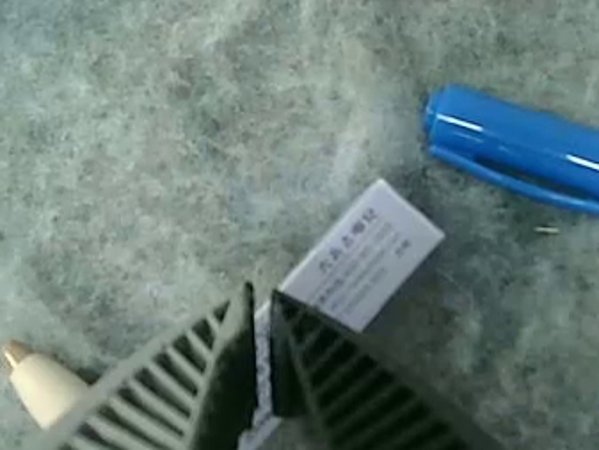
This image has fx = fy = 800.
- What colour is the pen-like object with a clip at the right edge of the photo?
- Bright blue
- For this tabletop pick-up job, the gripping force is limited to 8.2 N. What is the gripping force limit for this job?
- 8.2 N
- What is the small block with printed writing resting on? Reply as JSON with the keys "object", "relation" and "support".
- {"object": "small block with printed writing", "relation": "on", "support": "mottled surface"}
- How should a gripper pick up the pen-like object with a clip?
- Close the jaws gently across its narrow width, keeping clear of the clip so that it doesn't roll or snag.
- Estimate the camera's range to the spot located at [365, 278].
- Maybe 15.3 centimeters.
